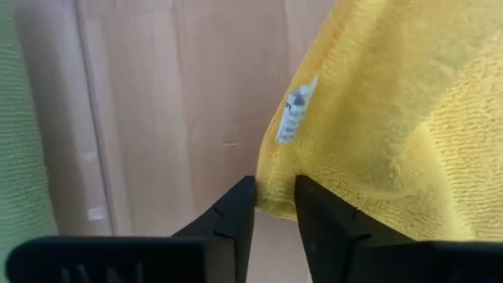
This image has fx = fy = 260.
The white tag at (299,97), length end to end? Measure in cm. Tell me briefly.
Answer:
The physical length of the white tag at (299,97) comes to roughly 2.3 cm.
